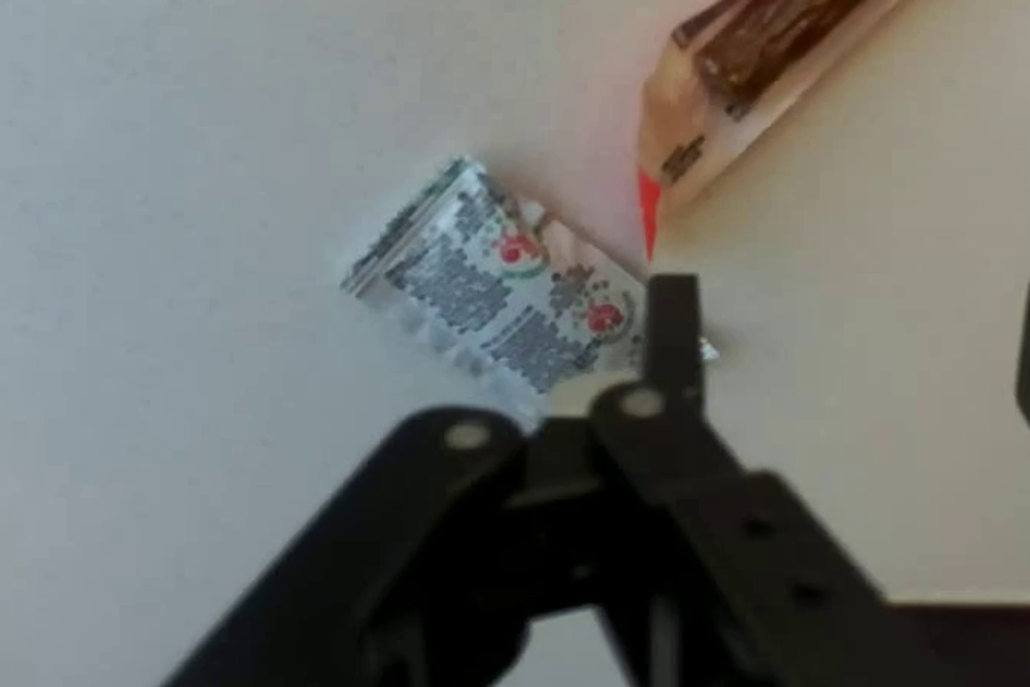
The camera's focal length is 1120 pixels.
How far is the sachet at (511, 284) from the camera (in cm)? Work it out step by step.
Real size ≈ 3.8 cm
Edges: (452, 366), (560, 218)
Size in pixels = √((560 - 452)² + (366 - 218)²) = 183 px
Depth = focal length × real size / size in pixels = 1120 × 3.8 / 183 = 23.3 cm
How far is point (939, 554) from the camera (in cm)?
29.8
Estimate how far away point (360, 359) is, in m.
0.224
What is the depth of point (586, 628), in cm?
26.5
